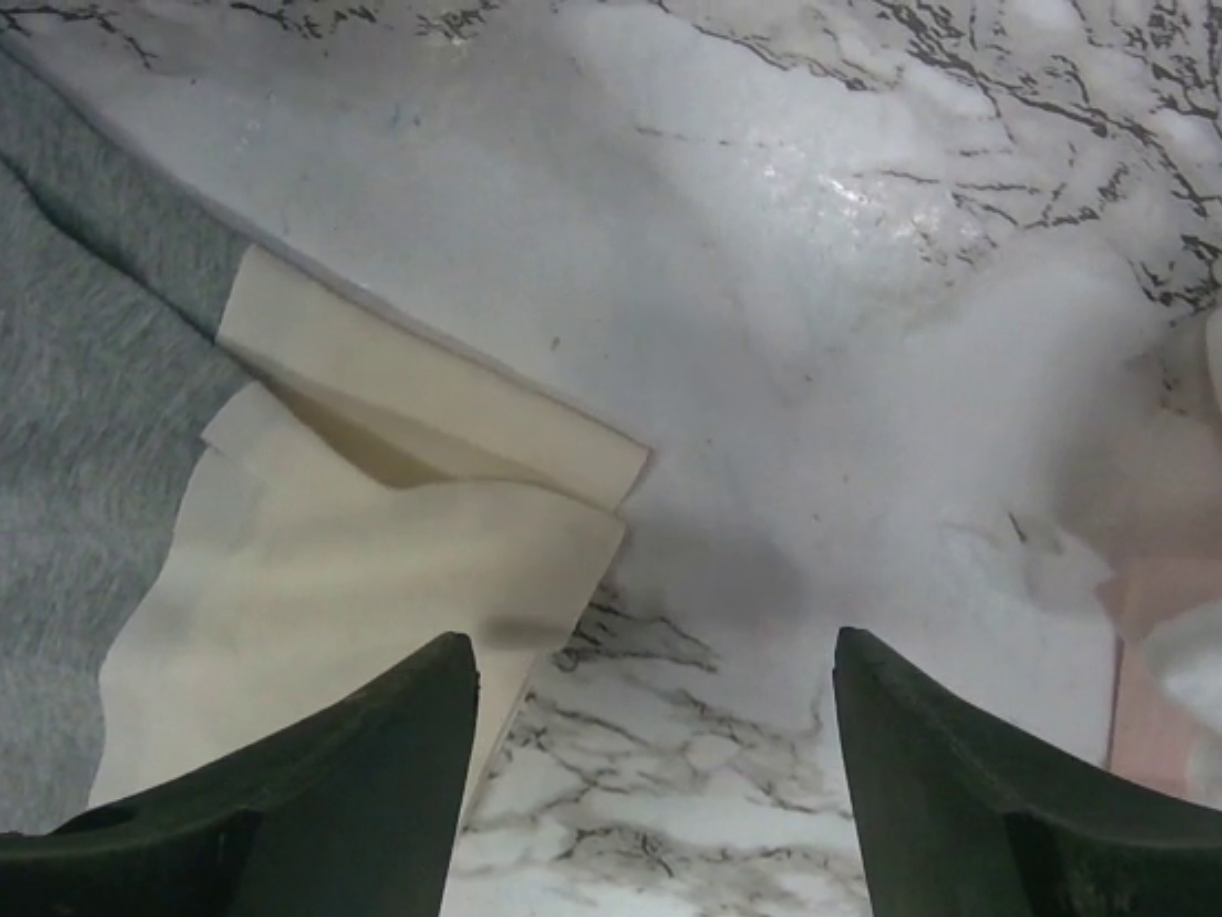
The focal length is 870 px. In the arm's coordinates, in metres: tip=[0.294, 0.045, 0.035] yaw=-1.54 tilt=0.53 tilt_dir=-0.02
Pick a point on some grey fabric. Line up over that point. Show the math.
Grey fabric: pixel (109, 200)
Spot straight below the gripper: (653, 598)
Offset right in the picture ≈ -0.086 m
Offset up in the picture ≈ 0.074 m
Picture right, in the arm's axes = (cos(yaw), sin(yaw)) = (cos(-1.54), sin(-1.54)) = (0.031, -1.000)
Picture up, in the arm's axes = (-sin(yaw), cos(yaw)) = (1.000, 0.031)
Move = offset right * picture right + offset up * picture up = -0.086 * (0.031, -1.000) + 0.074 * (1.000, 0.031) = (0.071, 0.088) m
New position = tip + move = (0.294, 0.045) + (0.071, 0.088) = (0.365, 0.133) m
Distance to move = sqrt(0.071^2 + 0.088^2) = 0.113 m
Already lined up (within 0.02 m)? 0.113 >= 0.02, so no
